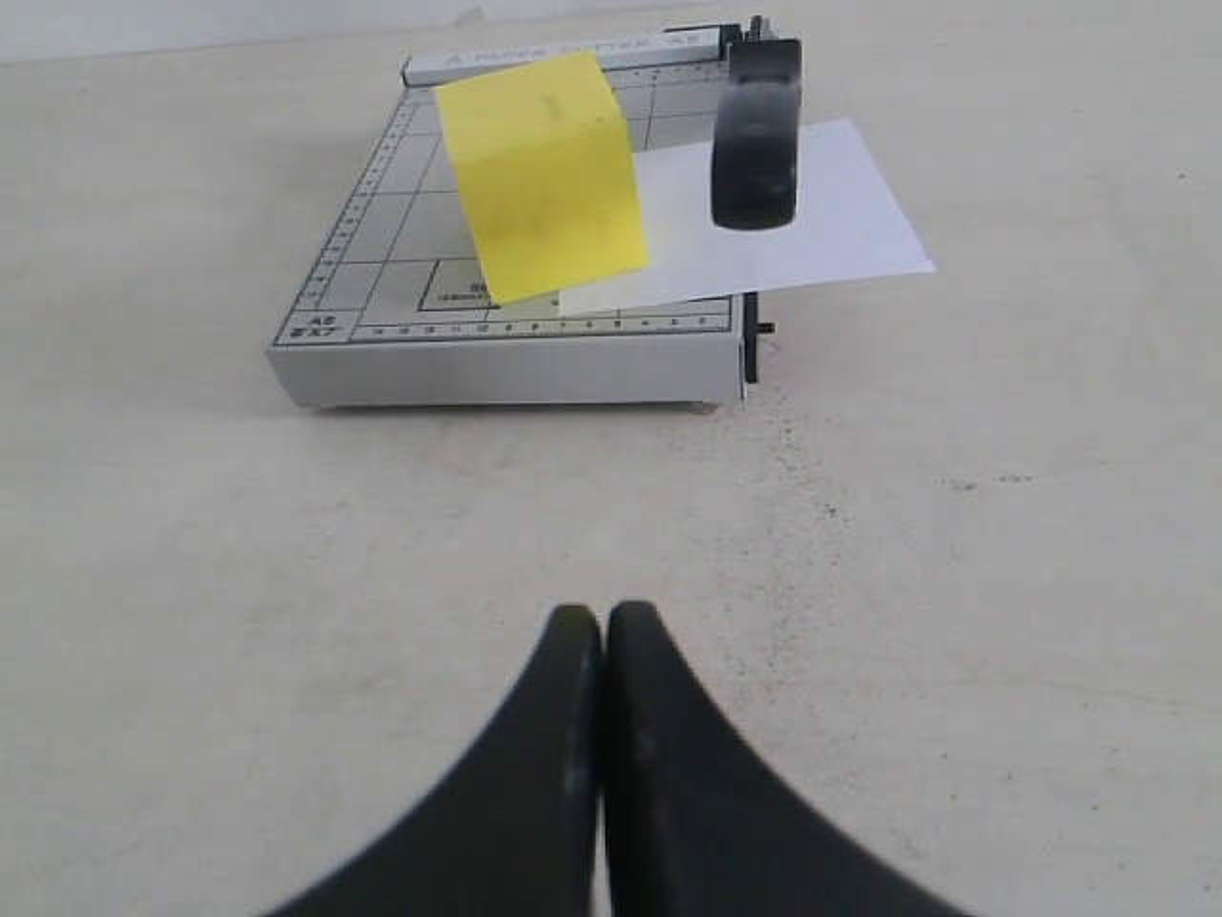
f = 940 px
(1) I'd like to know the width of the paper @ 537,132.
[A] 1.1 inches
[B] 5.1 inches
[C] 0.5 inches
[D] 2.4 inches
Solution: [D]
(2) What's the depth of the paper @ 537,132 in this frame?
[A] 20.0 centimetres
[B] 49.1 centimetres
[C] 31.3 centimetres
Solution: [C]
